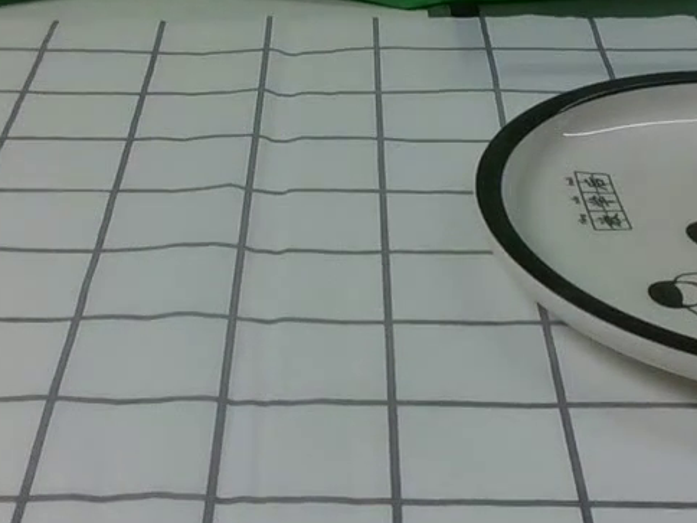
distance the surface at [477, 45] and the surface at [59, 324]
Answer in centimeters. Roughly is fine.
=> Roughly 25cm.
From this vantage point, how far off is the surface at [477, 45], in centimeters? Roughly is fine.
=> Roughly 56cm.
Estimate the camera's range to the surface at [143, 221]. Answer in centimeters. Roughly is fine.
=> Roughly 43cm.
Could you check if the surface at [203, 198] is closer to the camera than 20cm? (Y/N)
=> N.
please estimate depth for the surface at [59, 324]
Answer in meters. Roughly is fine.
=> Roughly 0.38m.
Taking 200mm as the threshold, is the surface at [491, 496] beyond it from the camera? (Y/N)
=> Y.
